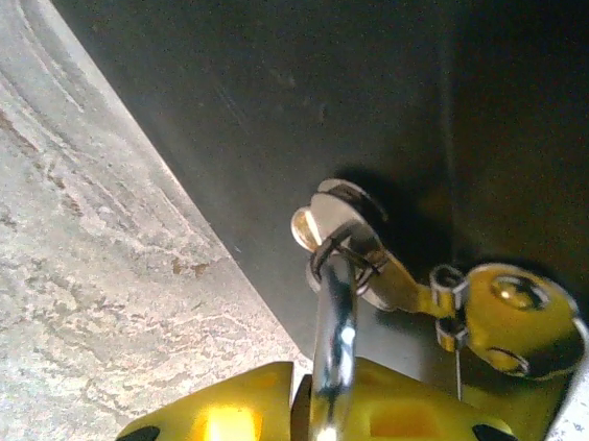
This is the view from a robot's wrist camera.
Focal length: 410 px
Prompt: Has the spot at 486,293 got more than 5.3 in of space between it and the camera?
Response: No.

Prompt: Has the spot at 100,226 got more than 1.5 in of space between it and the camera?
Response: Yes.

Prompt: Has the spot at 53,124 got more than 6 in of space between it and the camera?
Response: No.

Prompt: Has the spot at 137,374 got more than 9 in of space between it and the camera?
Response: No.

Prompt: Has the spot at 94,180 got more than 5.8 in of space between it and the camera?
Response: No.

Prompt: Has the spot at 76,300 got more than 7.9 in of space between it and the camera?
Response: No.

